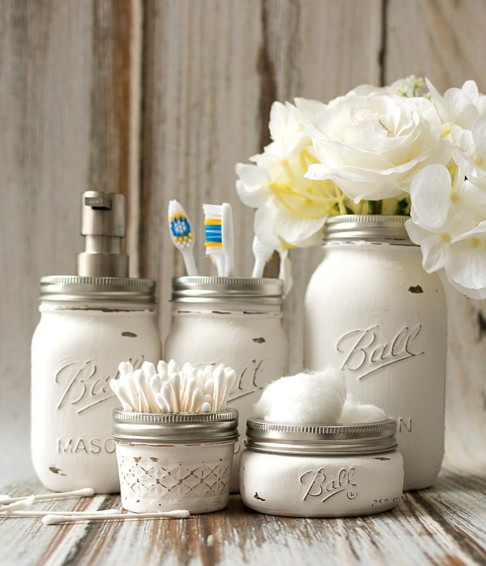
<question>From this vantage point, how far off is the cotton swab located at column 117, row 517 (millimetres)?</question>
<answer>Estimated at 666 millimetres.</answer>
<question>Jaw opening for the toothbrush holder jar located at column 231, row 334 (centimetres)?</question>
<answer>Probably around 7.5 centimetres.</answer>
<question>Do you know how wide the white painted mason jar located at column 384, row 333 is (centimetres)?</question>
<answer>I'd put it at 9.1 centimetres.</answer>
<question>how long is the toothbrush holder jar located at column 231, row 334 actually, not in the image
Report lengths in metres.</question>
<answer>I make the toothbrush holder jar located at column 231, row 334 about 0.133 metres.</answer>
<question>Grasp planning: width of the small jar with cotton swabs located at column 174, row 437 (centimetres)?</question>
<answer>Probably around 6.9 centimetres.</answer>
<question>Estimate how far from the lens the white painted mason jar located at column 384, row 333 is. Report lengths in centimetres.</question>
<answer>74.8 centimetres or so.</answer>
